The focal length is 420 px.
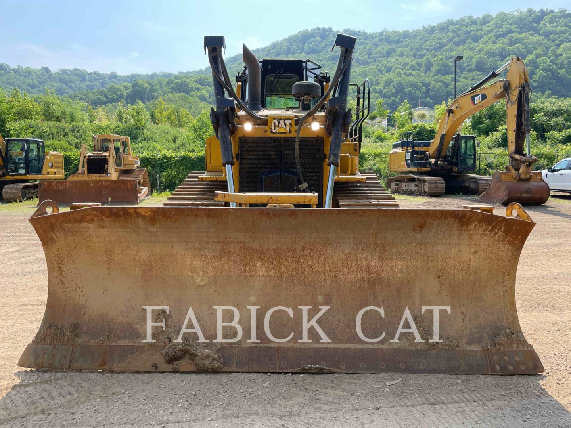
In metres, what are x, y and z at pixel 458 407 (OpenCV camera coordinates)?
(0.97, 1.09, 2.35)

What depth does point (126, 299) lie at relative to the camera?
2895mm

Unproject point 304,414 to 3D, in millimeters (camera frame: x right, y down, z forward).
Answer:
(103, 1093, 2287)

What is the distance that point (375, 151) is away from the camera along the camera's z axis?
25.2 m

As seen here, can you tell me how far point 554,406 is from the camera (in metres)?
2.37

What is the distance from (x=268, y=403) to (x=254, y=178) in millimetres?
2821

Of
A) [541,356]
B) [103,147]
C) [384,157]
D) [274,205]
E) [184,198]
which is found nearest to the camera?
[541,356]

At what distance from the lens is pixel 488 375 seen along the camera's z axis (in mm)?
2684

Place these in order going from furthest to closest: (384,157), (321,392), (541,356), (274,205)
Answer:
(384,157) > (274,205) > (541,356) > (321,392)

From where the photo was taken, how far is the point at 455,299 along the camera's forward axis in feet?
9.38

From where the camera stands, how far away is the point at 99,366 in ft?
8.98

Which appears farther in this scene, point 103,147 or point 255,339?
point 103,147

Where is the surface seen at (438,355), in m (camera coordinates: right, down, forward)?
(0.99, 0.92, 2.72)

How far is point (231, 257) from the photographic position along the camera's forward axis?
2.89m

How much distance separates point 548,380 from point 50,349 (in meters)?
3.24

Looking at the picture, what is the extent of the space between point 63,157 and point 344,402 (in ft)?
74.9

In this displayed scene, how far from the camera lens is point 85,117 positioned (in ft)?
172

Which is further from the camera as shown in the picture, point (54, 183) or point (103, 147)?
point (103, 147)

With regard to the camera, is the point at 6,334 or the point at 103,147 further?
the point at 103,147

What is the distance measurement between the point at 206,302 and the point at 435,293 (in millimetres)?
1570

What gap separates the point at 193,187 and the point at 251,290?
3.09 metres

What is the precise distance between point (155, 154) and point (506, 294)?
2230 centimetres

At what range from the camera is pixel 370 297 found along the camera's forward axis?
9.46 ft
